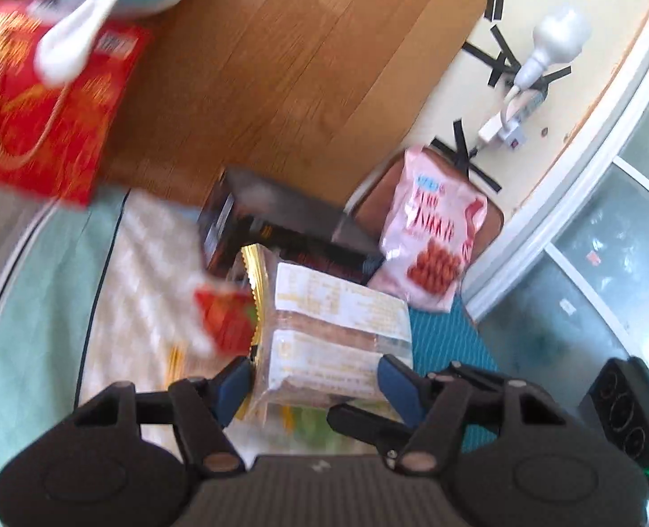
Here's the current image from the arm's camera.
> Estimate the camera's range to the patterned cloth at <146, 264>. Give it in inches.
Depth: 11.1 in.
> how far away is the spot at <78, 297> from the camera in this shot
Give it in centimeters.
I'd estimate 20.7 cm.
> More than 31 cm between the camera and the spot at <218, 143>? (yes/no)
yes
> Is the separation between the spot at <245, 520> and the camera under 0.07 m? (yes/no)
yes
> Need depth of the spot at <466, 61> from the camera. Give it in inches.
It's roughly 16.7 in from the lens.
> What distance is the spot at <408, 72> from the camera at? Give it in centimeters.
The camera is 39.8 cm from the spot at <408, 72>.
